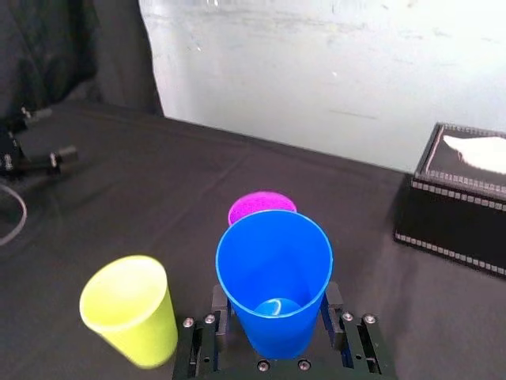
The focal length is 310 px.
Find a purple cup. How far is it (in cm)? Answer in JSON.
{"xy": [261, 201], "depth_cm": 32.1}
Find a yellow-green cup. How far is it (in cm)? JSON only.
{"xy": [125, 304], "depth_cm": 26.1}
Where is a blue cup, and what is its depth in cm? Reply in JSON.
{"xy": [274, 259], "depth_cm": 18.7}
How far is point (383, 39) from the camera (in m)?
0.61
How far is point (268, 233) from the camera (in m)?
0.18
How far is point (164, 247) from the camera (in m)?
0.38
